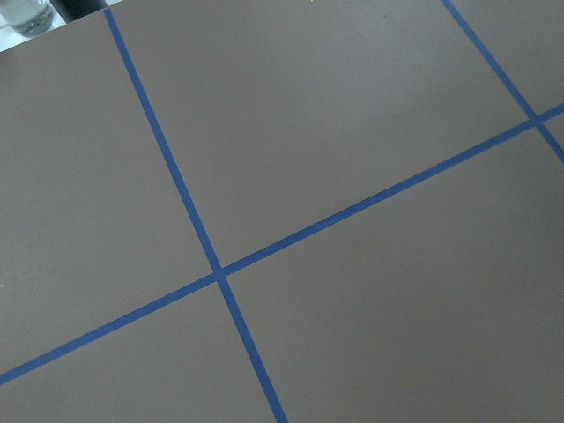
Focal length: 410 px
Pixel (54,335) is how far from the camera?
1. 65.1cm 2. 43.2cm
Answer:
2
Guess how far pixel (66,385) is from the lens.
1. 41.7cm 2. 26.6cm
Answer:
1
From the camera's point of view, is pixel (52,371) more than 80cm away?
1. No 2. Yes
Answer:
1
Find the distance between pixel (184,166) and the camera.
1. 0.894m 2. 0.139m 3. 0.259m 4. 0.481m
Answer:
4
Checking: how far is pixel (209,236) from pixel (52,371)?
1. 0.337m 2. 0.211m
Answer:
2
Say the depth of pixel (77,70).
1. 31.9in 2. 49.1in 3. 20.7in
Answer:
3
